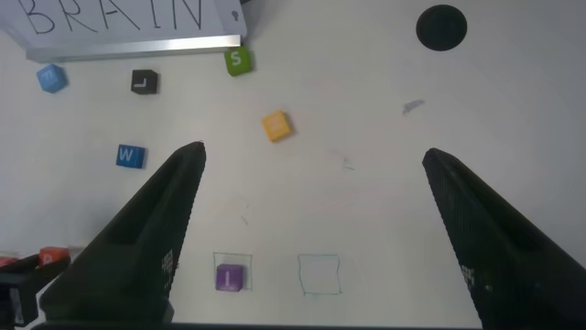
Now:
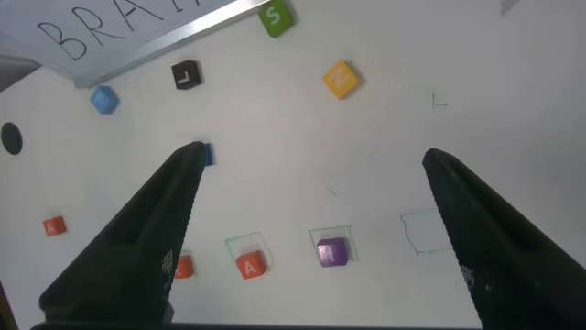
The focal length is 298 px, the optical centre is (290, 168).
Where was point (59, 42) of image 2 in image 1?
[28, 13]
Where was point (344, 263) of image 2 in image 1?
[238, 290]
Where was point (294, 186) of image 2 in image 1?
[212, 207]
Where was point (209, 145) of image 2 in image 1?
[144, 150]
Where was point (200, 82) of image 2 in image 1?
[156, 92]
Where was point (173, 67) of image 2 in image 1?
[134, 71]
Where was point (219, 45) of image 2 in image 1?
[183, 67]
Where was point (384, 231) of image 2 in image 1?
[280, 266]
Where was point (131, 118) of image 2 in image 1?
[74, 104]
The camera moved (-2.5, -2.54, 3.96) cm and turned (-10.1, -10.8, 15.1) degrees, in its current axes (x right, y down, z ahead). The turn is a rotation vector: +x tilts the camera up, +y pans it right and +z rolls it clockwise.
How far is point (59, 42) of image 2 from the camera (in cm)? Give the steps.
Match in image 1: (28, 13)
Lens distortion: small
Without the rotation = (28, 13) rotated by (10.1, 10.8, -15.1) degrees = (64, 35)
Shift in y = 35 - 42 = -7 px, too small to triangulate
Depth by eye ≈ 37.5 cm
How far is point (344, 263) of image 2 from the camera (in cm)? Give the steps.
Match in image 1: (238, 290)
Lens distortion: small
Without the rotation = (238, 290) rotated by (10.1, 10.8, -15.1) degrees = (320, 234)
Shift in y = 234 - 263 = -29 px
Pixels from centre = 234 - 168 = 66 px
Depth = (focal length * move down - pixels from centre * move ahead) / shift = (298 * (-2.54) - 66 * 3.96) / (-29) = (-756.92 - 261.36) / (-29) = -1018.28 / (-29) = 35.1 cm
